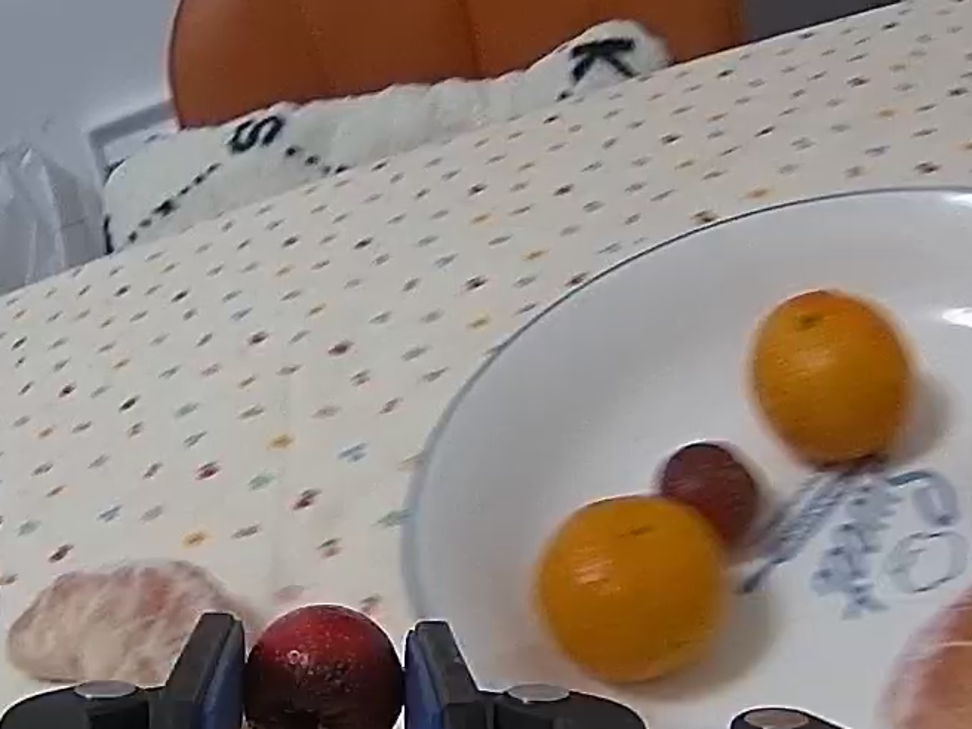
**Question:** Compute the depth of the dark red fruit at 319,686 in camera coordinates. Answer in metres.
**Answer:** approximately 0.129 m

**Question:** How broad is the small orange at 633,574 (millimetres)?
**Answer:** approximately 39 mm

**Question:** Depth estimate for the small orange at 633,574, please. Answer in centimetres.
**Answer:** approximately 21.1 cm

